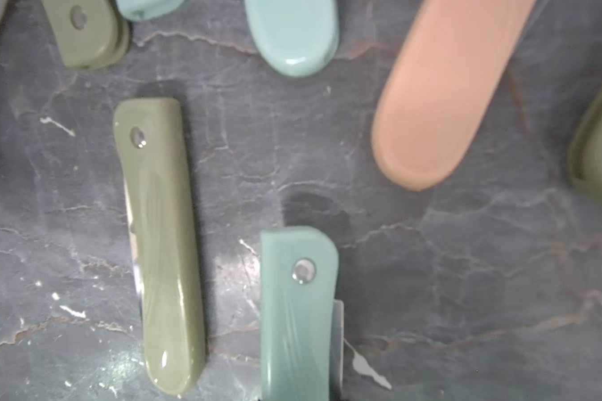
The direct distance between the teal knife at pixel <298, 335> and the olive knife at pixel <162, 244> works out to 51 mm.
The physical width of the olive knife at pixel <162, 244> comes out to 24 mm.
The estimated depth of the olive knife at pixel <162, 244> from the camera is 96 mm.
